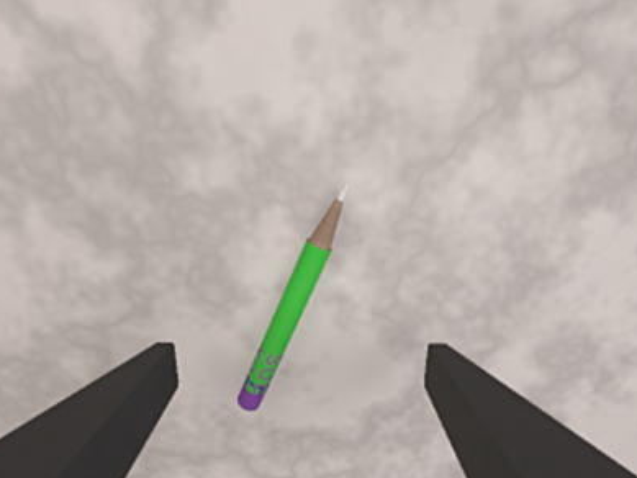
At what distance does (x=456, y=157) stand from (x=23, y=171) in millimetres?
144

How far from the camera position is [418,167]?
11.0cm

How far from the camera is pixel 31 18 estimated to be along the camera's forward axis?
96 mm

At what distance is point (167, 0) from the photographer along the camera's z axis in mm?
96

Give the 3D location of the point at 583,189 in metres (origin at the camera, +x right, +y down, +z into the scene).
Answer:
(0.094, -0.017, 0.113)

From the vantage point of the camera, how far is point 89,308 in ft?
0.395

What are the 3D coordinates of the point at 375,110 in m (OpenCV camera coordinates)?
(0.019, -0.041, 0.105)

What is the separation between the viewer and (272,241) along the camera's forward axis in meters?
0.115

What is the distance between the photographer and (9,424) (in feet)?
0.436

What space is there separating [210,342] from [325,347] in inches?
1.79

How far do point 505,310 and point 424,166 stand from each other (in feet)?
0.218

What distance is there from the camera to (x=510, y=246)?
118mm

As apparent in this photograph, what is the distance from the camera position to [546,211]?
0.115 m

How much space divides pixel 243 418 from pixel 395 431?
67 millimetres
